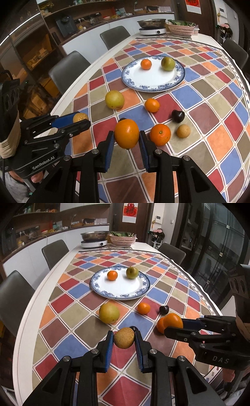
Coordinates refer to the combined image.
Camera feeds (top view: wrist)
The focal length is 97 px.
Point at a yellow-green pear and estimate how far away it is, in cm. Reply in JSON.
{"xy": [114, 99], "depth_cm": 22.4}
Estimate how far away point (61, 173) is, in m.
0.05
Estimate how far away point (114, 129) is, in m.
0.22
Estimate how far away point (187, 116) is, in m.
0.18
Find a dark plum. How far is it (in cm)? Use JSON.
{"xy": [178, 115], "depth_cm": 17.2}
